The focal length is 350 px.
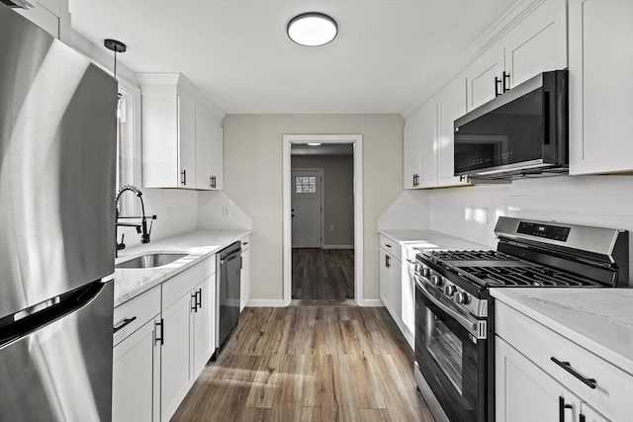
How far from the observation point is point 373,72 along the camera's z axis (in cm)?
283

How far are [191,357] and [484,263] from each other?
6.22 feet

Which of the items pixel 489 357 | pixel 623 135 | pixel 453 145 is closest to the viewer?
pixel 623 135

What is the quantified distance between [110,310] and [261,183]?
3332mm

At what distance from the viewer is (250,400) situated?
7.32ft

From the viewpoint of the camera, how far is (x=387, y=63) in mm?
2656

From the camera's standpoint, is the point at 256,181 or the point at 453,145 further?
the point at 256,181

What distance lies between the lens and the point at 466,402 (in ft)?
5.23

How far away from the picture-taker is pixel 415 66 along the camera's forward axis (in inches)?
107

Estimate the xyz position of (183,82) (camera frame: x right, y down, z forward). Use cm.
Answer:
(-112, -109, 294)

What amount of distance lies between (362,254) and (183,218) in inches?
81.4

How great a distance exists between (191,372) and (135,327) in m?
0.91

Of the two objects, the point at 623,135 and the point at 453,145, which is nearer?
the point at 623,135

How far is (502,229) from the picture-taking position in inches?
91.6

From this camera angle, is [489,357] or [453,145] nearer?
[489,357]

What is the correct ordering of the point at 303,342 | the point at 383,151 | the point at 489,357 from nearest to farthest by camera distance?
the point at 489,357 < the point at 303,342 < the point at 383,151

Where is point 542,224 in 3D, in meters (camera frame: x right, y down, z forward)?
(1.27, 0.08, 1.96)

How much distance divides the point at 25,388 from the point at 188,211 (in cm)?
343

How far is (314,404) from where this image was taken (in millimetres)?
2184

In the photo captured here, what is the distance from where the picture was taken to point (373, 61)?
261 centimetres

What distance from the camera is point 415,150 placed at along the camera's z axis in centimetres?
368

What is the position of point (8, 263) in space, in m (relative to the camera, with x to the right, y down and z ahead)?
(-0.50, 0.09, 0.57)

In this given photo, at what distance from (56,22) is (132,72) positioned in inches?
83.3
